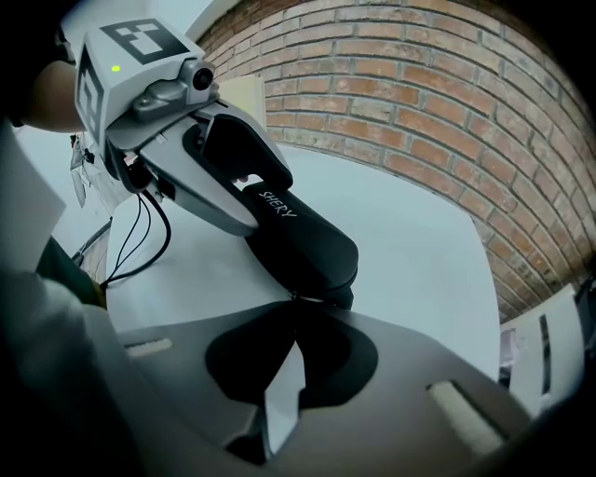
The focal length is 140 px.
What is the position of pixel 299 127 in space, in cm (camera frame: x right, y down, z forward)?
(0.4, -37.1, 42.7)

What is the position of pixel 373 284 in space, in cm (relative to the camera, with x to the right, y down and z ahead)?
(8.2, 5.6, 13.7)

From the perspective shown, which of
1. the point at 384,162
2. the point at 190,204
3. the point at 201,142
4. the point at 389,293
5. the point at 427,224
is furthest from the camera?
the point at 384,162

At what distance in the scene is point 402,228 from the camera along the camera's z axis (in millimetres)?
196

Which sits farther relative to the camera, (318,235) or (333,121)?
(333,121)

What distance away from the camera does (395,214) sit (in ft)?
0.722

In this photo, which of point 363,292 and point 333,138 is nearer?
point 363,292

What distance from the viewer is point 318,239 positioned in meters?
0.117

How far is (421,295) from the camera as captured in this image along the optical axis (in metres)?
0.121

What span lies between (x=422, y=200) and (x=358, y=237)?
23.4cm

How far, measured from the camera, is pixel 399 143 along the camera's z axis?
0.924 feet

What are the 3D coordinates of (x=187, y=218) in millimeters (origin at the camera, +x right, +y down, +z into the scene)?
(-193, -25, 208)

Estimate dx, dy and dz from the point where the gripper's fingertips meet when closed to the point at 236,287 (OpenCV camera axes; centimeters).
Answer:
(-5.8, 0.4, 2.9)

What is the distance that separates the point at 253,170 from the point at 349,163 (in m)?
0.346

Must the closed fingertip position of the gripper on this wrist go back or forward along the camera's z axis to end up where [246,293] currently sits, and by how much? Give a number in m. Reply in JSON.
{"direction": "forward", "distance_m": 0.025}

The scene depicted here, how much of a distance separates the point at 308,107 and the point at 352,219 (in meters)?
0.416

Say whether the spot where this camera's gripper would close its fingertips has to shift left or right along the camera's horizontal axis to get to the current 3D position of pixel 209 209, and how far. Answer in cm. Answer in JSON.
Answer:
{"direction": "left", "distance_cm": 4.7}

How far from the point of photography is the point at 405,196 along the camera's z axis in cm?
26.9

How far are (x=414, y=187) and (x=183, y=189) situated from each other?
455 millimetres

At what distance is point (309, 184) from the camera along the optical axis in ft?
0.916

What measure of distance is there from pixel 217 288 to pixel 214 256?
44mm

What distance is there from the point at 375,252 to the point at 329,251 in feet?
0.294

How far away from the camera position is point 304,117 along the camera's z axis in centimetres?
39.6

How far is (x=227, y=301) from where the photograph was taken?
0.124 m

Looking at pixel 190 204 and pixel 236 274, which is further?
pixel 236 274

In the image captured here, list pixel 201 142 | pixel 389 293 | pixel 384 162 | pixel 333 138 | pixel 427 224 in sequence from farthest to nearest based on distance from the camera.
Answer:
pixel 333 138
pixel 384 162
pixel 427 224
pixel 389 293
pixel 201 142

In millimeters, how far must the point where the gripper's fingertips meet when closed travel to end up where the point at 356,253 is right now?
68
